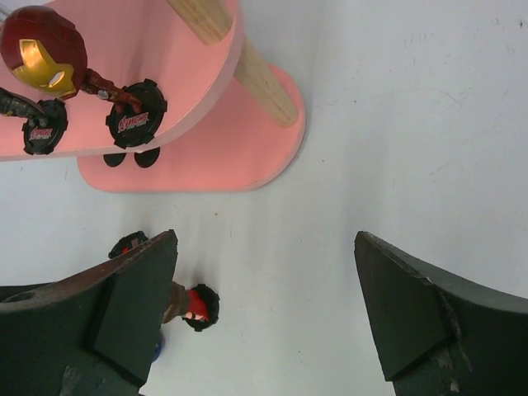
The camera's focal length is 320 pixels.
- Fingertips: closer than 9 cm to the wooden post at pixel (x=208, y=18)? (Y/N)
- N
